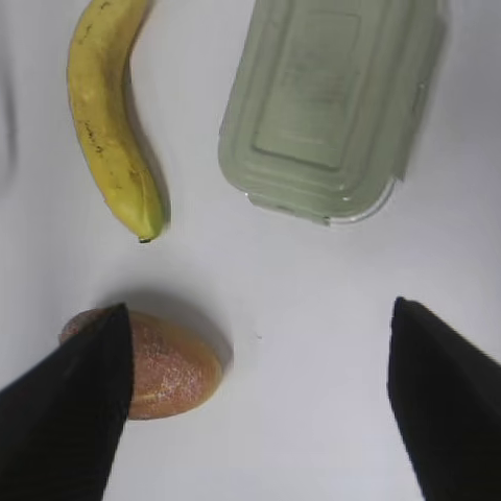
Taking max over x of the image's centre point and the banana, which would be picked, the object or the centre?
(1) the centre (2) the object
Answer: (1) the centre
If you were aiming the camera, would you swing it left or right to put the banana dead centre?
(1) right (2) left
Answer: (2) left
